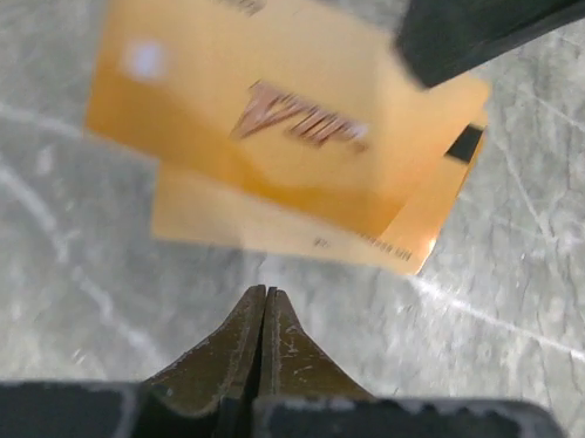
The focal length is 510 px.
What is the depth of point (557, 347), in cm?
19.1
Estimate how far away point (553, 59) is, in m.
0.171
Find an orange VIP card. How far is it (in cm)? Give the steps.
Position in the image: (254, 86)
Opposite edges: (106, 20), (436, 164)
Span in the image = sqrt((436 - 106)^2 + (164 - 20)^2) = 360 px
Real span: about 8.4 cm
Distance from the camera = focal length * real span / span in the image = 510 * 8.4 / 360 = 11.9 cm
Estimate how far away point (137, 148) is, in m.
0.130
